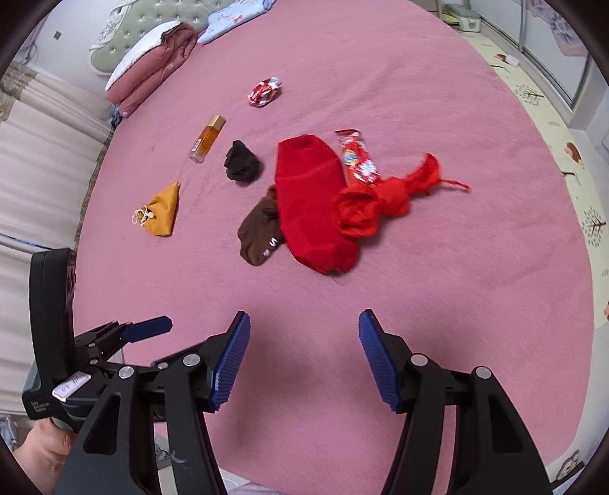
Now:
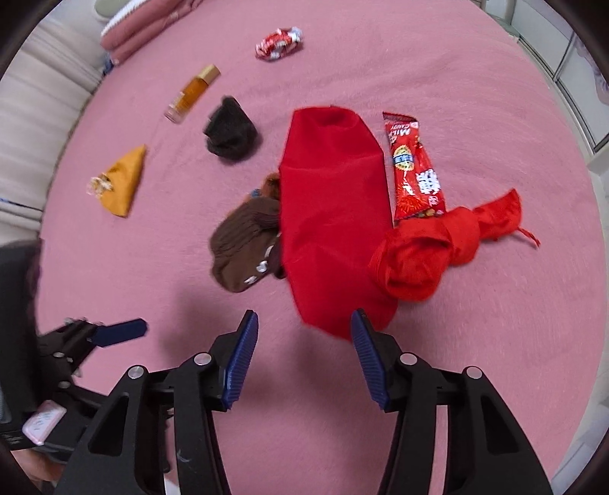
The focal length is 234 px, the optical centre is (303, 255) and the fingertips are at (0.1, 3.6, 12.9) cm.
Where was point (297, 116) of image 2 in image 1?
[280, 146]
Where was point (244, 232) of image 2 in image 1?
[259, 221]
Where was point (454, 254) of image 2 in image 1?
[382, 204]
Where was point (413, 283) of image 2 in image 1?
[354, 223]
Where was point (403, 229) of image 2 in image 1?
[340, 194]
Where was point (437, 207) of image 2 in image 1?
[375, 182]
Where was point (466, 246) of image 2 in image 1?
[391, 198]
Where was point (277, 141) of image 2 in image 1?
[273, 165]
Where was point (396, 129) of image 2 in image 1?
[344, 140]
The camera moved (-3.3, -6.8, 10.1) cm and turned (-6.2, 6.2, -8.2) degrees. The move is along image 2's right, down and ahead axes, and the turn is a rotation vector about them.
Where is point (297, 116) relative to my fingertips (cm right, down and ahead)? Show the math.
In image 1: (280, 146)
Lens distortion: noticeable, but triangulation still works here
With the camera's turn undone = (280, 146) rotated by (6.2, -6.2, 8.2) degrees = (271, 107)
Parallax in x = 271 - 297 = -26 px
Pixels from centre = 271 - 303 = -32 px
Depth = (focal length * move right - pixels from centre * move ahead) / parallax = (234 * (-3.3) - (-32) * 10.1) / (-26) = (-772.2 - (-323.2)) / (-26) = -449 / (-26) = 17.3 cm
Right of the camera: about -0.5 cm
Down from the camera: about -11.8 cm
Offset = (right, down, depth) - fingertips = (-0.5, -11.8, 17.3) - (0.1, 3.6, 12.9) = (-0.6, -15.4, 4.4) cm
If I closed now, would that point be between the fingertips? no
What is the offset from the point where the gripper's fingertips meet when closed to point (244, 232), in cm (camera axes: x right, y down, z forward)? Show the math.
In image 1: (259, 221)
Lens distortion: small
With the camera's turn undone = (259, 221) rotated by (6.2, -6.2, 8.2) degrees = (238, 185)
Parallax in y = 185 - 232 = -47 px
Pixels from centre = 185 - 255 = -70 px
Depth = (focal length * move down - pixels from centre * move ahead) / parallax = (234 * (-6.8) - (-70) * 10.1) / (-47) = (-1591.2 - (-707)) / (-47) = -884.2 / (-47) = 18.8 cm
Right of the camera: about -4.8 cm
Down from the camera: about -2.0 cm
Offset = (right, down, depth) - fingertips = (-4.8, -2.0, 18.8) - (0.1, 3.6, 12.9) = (-4.9, -5.6, 5.9) cm
If I closed now, would that point be between the fingertips? no
